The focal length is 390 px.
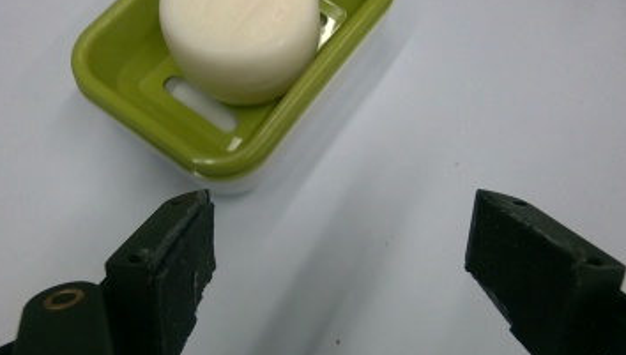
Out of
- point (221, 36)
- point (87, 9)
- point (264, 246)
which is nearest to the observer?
point (221, 36)

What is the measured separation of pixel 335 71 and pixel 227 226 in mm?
82

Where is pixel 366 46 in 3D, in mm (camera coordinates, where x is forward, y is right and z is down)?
(205, 28, -69)

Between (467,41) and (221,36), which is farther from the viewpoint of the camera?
(467,41)

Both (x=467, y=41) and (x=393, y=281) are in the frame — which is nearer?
(x=393, y=281)

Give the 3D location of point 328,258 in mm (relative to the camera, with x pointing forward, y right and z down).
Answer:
(168, 7, 36)

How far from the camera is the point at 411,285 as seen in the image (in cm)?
16.6

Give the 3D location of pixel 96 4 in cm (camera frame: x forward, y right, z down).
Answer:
(20.8, -11.7, -9.4)

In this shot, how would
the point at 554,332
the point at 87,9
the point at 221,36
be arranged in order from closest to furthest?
the point at 554,332 < the point at 221,36 < the point at 87,9

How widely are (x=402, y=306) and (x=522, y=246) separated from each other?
0.312ft

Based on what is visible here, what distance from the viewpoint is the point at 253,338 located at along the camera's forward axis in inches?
6.18

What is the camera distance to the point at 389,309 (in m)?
0.163

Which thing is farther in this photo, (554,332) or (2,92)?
(2,92)

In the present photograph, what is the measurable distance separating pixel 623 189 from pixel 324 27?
0.164 m

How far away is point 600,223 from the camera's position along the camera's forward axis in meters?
0.178

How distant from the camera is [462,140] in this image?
0.189 metres

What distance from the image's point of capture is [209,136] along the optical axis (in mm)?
174

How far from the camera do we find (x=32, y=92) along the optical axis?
0.188 meters

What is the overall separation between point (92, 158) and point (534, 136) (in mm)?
213

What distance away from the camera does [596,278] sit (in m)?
0.065

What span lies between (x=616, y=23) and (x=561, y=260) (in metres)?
0.214

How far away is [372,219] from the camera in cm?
17.5
